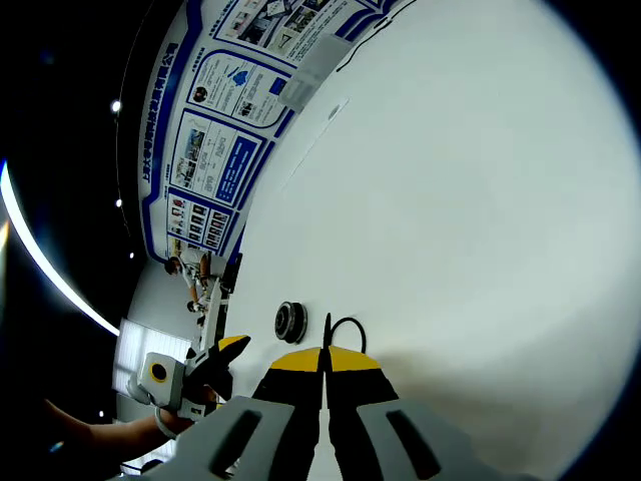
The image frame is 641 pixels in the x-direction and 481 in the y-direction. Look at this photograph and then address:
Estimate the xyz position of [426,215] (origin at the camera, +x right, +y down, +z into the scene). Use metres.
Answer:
(0.063, -0.020, 0.120)

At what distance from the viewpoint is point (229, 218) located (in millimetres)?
2926

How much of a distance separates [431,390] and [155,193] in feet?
11.600

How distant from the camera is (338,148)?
0.936 feet

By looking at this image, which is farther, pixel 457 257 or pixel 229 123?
pixel 229 123

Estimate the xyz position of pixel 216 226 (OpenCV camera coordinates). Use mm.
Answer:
(-1696, -324, 3030)

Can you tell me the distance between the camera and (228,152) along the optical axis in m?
2.087

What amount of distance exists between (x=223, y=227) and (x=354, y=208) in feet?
10.843

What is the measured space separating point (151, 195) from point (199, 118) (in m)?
1.582

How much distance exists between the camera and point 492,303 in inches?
2.73

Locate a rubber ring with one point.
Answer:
(345, 328)

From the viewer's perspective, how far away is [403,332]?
10.7 cm

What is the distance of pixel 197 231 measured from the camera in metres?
3.086

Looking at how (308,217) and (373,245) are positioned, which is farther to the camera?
(308,217)

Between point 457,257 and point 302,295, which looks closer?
point 457,257

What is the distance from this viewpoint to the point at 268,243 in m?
0.434

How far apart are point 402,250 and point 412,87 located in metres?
0.188

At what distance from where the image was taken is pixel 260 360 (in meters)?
0.273
